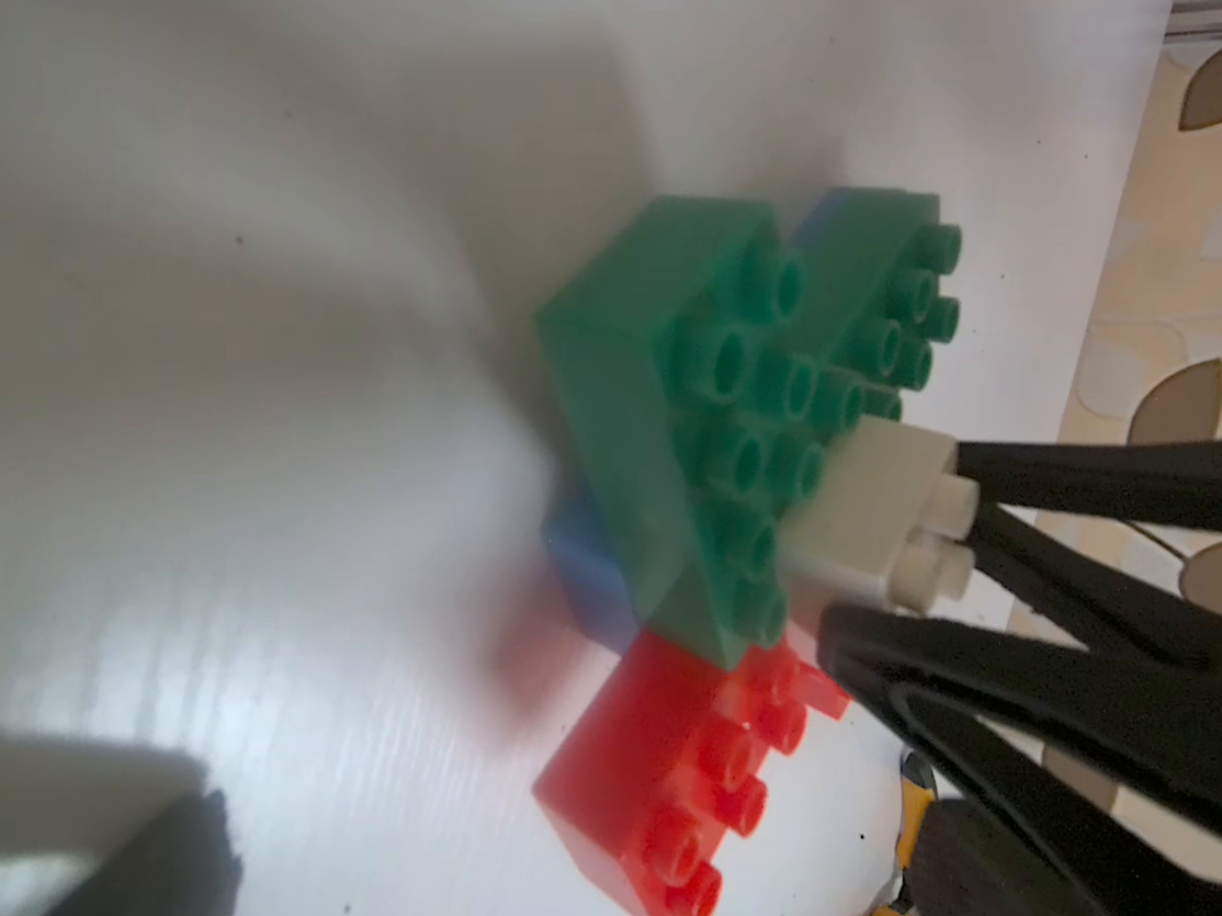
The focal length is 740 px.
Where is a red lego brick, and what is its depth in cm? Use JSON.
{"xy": [646, 786], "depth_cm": 11.2}
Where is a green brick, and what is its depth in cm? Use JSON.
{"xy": [712, 392], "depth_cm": 9.9}
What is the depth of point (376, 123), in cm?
9.1
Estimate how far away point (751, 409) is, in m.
0.11
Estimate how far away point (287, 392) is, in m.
0.09
